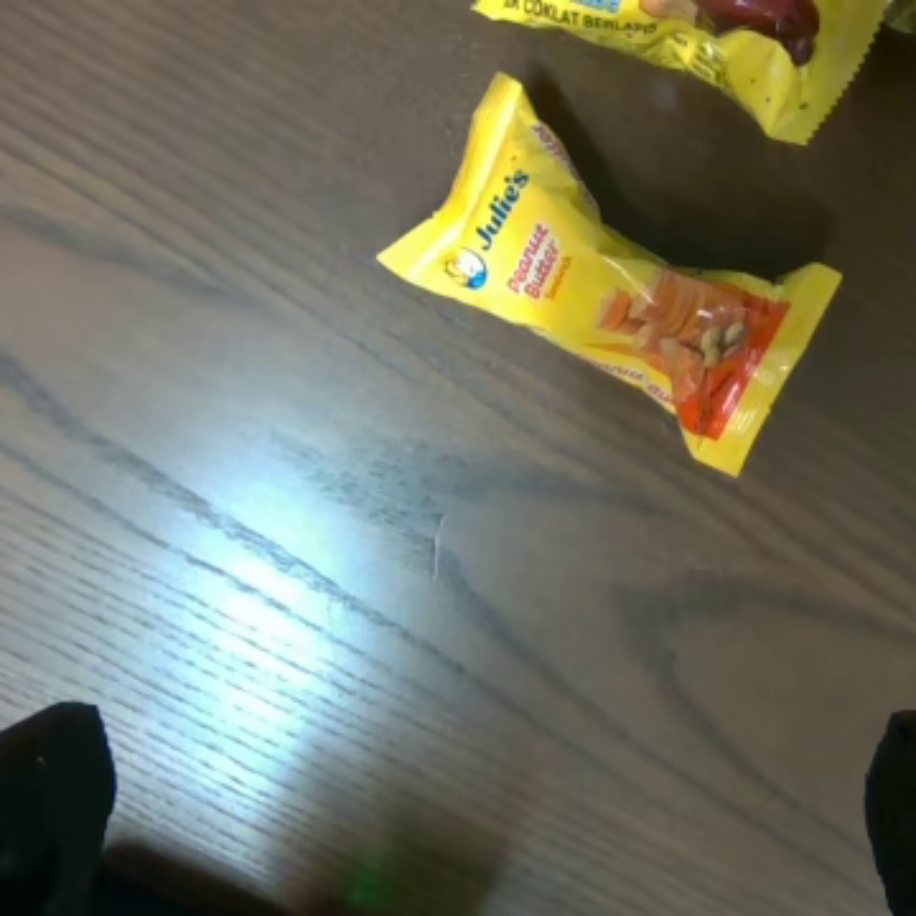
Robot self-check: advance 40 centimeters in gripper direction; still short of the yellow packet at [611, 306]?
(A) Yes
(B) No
B
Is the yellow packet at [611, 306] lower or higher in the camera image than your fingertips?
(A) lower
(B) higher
B
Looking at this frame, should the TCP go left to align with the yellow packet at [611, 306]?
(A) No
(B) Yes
A
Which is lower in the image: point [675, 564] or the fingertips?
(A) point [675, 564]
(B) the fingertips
B
